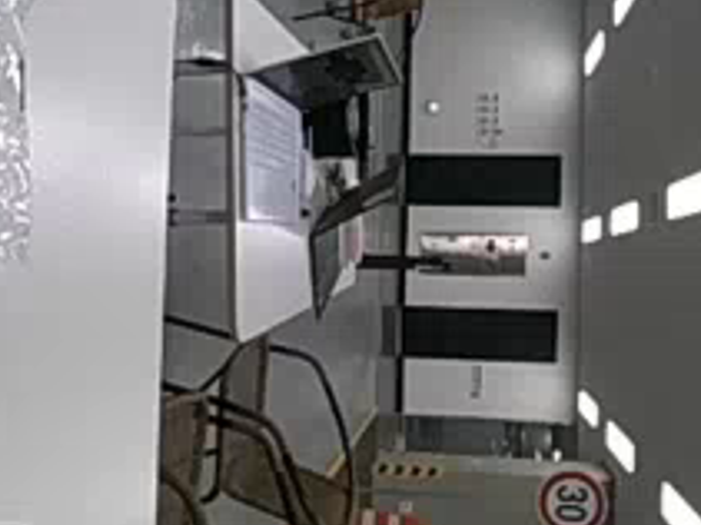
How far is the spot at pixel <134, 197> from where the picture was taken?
59.2 centimeters.
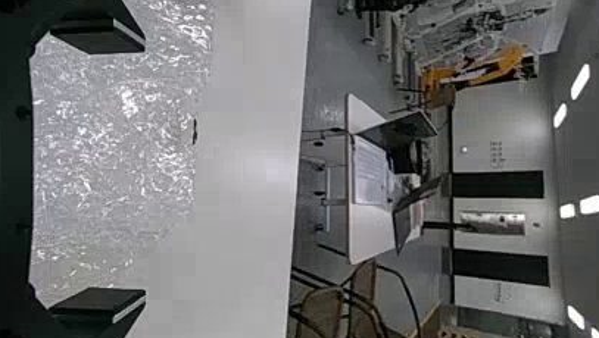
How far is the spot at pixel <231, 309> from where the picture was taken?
42.5 centimeters.
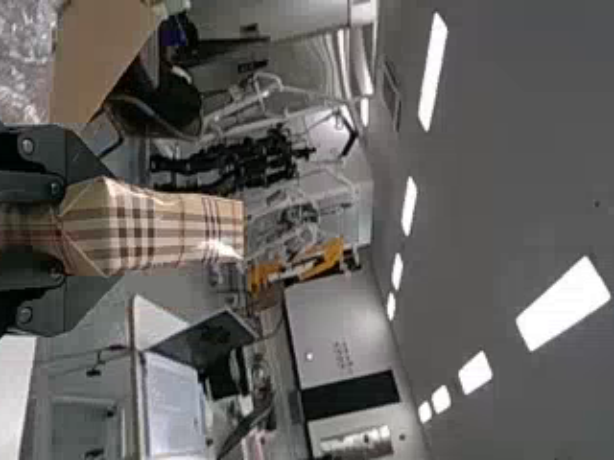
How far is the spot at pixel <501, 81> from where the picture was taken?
296.9 centimeters.
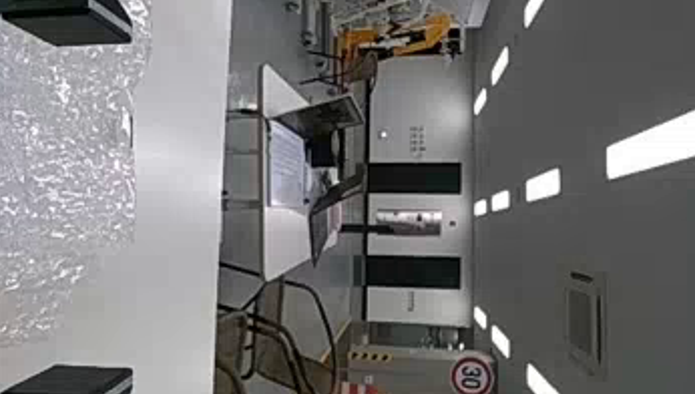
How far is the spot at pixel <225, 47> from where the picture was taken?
65.4 centimeters.
